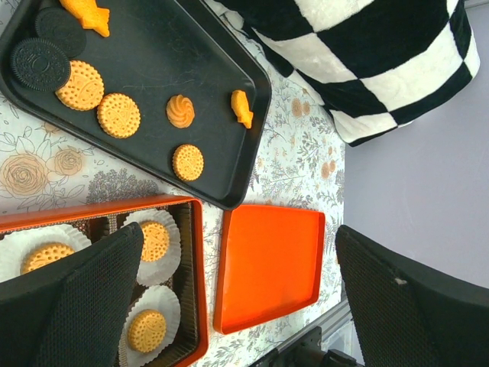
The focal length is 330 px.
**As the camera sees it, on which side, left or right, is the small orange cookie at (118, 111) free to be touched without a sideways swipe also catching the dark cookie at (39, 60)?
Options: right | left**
right

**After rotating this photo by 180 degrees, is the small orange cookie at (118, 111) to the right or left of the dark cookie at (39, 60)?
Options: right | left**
left

